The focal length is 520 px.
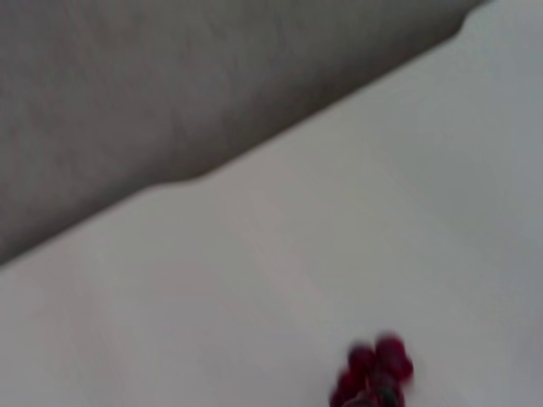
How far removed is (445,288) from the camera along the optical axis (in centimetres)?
31.0

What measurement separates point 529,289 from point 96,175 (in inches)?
12.52

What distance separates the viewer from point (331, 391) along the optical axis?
0.28m

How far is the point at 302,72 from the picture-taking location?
1.430ft

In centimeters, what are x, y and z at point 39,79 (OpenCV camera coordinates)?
(-15.5, -8.7, 35.8)

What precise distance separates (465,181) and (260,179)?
0.480ft

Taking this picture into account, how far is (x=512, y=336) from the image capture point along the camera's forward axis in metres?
0.28

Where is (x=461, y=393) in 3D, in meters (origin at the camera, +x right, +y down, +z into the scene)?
(0.101, 0.097, 0.270)

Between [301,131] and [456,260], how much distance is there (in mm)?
164

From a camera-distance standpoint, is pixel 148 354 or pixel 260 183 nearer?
pixel 148 354

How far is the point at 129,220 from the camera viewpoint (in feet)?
1.32

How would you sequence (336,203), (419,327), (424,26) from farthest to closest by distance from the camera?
(424,26) → (336,203) → (419,327)

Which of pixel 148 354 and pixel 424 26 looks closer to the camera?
pixel 148 354

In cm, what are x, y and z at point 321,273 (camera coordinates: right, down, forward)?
(3.6, 4.4, 33.3)

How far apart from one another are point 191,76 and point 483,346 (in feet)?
0.90

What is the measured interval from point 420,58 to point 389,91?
0.05 meters

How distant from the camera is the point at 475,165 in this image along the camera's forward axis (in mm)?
364

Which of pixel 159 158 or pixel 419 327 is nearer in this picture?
pixel 419 327

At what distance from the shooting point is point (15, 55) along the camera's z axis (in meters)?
0.34

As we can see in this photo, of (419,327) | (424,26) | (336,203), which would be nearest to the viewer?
(419,327)

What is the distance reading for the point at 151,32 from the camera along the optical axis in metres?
0.37

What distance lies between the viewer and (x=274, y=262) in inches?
13.57

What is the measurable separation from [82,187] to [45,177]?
0.03 m
